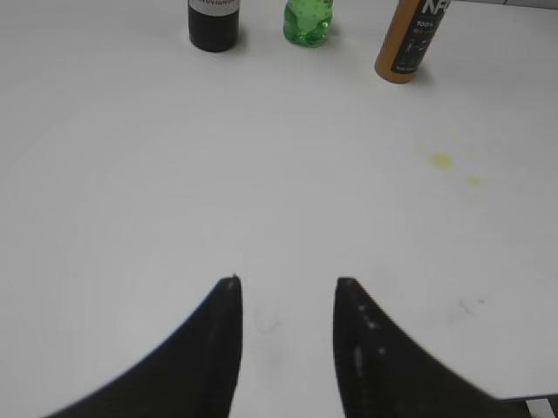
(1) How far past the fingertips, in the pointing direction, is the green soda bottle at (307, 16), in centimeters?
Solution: 43.6
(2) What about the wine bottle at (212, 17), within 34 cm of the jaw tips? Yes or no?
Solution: no
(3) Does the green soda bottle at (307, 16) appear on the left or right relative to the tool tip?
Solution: right
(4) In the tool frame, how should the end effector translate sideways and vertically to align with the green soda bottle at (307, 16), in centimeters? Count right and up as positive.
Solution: 2.5, 9.3
